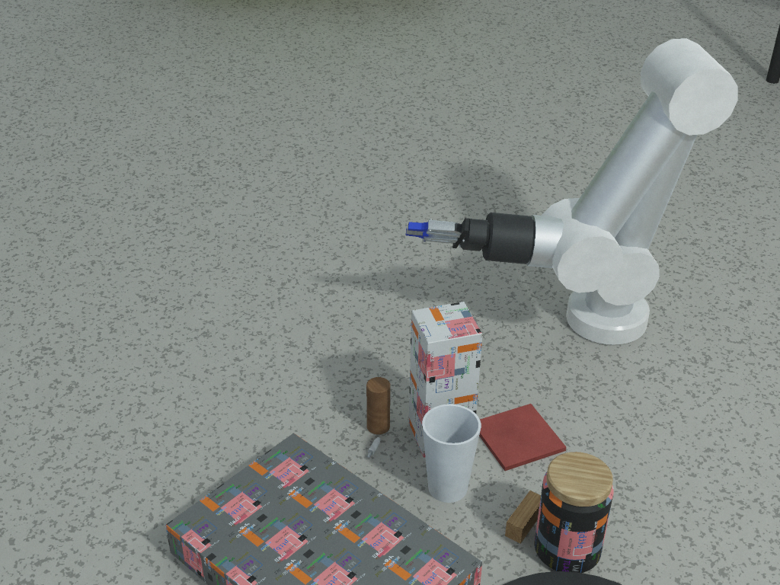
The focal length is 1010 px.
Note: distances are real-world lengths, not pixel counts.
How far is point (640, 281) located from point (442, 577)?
0.573 meters

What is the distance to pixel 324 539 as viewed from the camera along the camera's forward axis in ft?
3.776

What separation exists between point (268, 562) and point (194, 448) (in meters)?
0.265

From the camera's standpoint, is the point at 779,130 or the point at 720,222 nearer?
the point at 720,222

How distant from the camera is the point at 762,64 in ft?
7.771

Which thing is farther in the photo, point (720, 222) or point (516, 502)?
point (720, 222)

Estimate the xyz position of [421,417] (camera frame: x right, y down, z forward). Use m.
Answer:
(0.041, 0.161, 1.302)

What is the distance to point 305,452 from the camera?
126.2 centimetres

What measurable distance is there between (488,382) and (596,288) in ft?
0.667

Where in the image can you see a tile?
(519, 437)

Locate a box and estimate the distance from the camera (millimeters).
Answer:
(442, 362), 1237 millimeters

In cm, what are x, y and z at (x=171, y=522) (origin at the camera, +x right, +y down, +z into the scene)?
(-25.4, 26.7, 117.0)

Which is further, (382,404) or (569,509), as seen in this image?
(382,404)

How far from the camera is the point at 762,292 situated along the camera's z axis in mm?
1633

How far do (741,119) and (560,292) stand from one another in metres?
0.785

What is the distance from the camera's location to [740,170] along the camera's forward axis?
1958 mm

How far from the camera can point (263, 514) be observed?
3.873 feet

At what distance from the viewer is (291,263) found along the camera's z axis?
1688mm

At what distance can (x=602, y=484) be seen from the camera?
111.6cm
